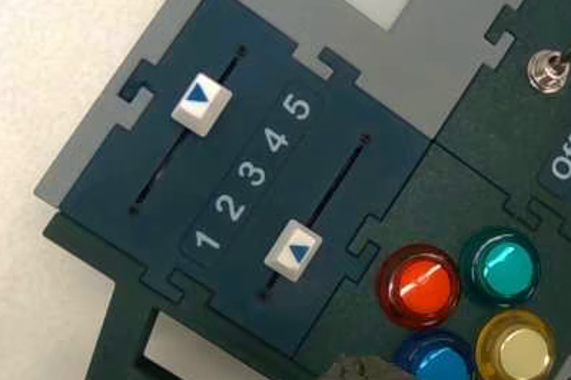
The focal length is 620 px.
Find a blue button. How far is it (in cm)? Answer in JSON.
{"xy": [435, 366], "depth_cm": 22.7}
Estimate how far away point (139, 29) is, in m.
0.240
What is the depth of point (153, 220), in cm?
21.7
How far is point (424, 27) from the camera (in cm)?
23.2
